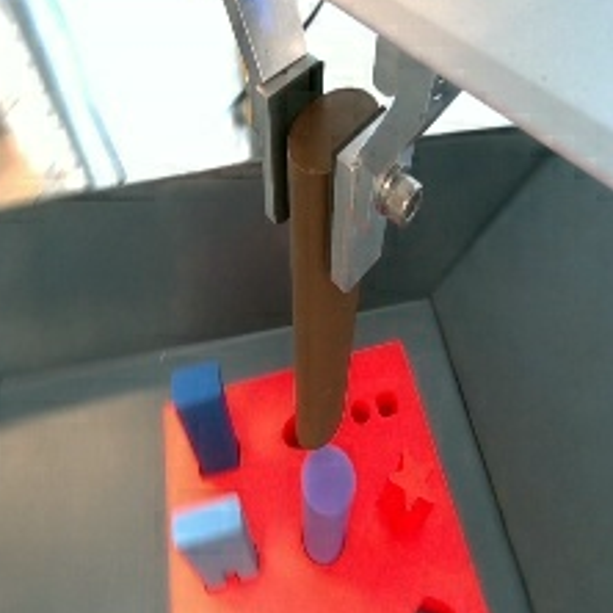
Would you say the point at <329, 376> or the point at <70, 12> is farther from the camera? the point at <70, 12>
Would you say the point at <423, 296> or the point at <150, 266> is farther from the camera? the point at <423, 296>
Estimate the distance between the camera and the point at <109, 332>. 44.8 centimeters
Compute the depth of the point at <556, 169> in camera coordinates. 41.9 centimeters
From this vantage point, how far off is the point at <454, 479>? 41.0 centimeters
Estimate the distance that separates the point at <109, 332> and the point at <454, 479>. 36.5 centimeters
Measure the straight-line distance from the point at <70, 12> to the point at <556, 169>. 46.8 centimeters
